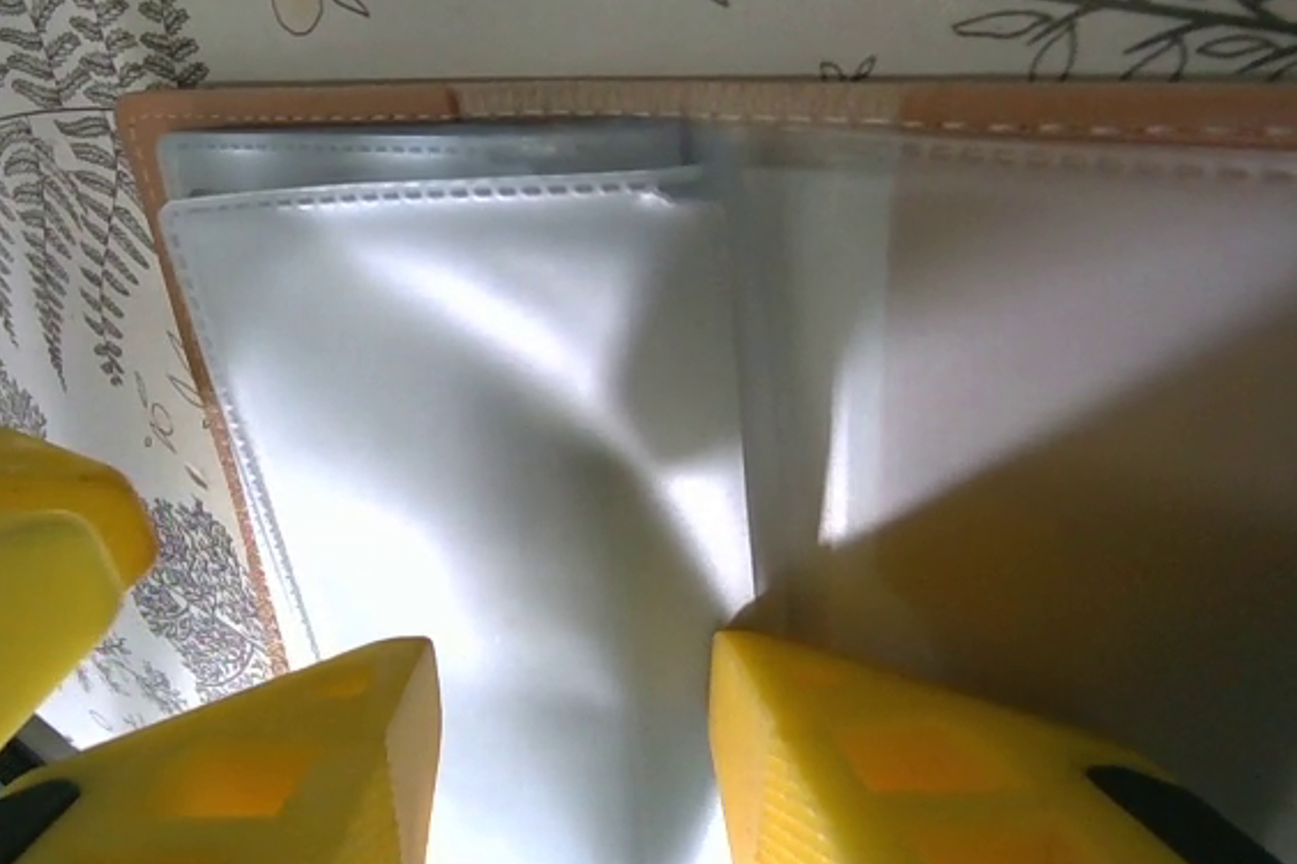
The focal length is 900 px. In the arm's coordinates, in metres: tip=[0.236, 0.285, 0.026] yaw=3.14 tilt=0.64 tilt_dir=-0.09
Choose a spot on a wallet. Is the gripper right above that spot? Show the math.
Wallet: at (906, 376)
Going straight down, the gripper lands at: (630, 625)
Offset right in the image ≈ 0.025 m
Offset up in the image ≈ 0.037 m
Image right, in the arm's axes = (cos(yaw), sin(yaw)) = (cos(3.14), sin(3.14)) = (-1.000, 0.002)
Image up, in the arm's axes = (-sin(yaw), cos(yaw)) = (-0.002, -1.000)
Move = offset right * image right + offset up * image up = 0.025 * (-1.000, 0.002) + 0.037 * (-0.002, -1.000) = (-0.025, -0.037) m
Target = tip + move = (0.236, 0.285) + (-0.025, -0.037) = (0.211, 0.248) m
Length of the move = sqrt((-0.025)^2 + (-0.037)^2) = 0.045 m
Lined up (within 0.02 m)? 0.045 >= 0.02, so no
